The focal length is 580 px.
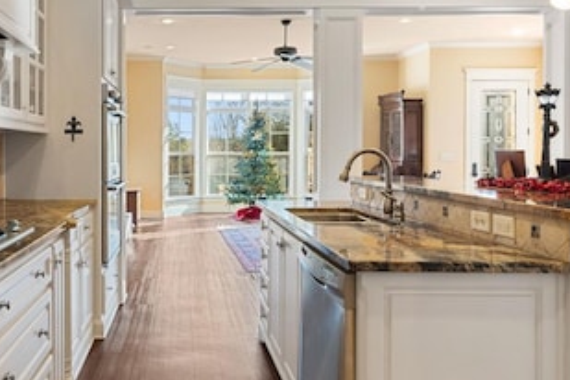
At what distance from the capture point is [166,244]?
7.36 meters

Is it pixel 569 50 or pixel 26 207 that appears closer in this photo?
pixel 26 207

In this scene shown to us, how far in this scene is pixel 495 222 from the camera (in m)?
2.27

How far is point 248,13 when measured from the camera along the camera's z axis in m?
4.79

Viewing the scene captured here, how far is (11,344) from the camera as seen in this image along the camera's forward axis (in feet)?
5.67

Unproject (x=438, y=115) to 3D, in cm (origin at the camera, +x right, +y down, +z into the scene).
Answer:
(222, -115, 927)

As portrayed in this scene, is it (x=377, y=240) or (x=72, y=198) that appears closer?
(x=377, y=240)

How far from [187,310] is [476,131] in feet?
20.7

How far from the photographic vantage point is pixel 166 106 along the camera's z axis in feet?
31.8

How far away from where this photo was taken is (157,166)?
9.45 metres

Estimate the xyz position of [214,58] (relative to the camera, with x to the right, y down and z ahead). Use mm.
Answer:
(-1205, -2231, 9611)

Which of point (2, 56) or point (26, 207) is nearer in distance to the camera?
point (2, 56)

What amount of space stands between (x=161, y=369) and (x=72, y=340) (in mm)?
671

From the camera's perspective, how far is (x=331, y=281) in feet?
6.70

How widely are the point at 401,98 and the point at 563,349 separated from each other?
24.5ft

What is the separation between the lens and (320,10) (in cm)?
481

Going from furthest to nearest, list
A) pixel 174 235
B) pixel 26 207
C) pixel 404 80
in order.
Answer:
pixel 404 80
pixel 174 235
pixel 26 207

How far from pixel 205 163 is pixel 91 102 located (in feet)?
23.3

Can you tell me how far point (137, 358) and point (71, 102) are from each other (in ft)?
5.38

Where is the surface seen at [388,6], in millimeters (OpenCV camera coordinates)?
(807, -1504, 4877)

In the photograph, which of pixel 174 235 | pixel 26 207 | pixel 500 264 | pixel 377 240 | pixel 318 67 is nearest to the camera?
pixel 500 264

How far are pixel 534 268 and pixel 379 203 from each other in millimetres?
1359

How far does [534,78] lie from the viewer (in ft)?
30.8
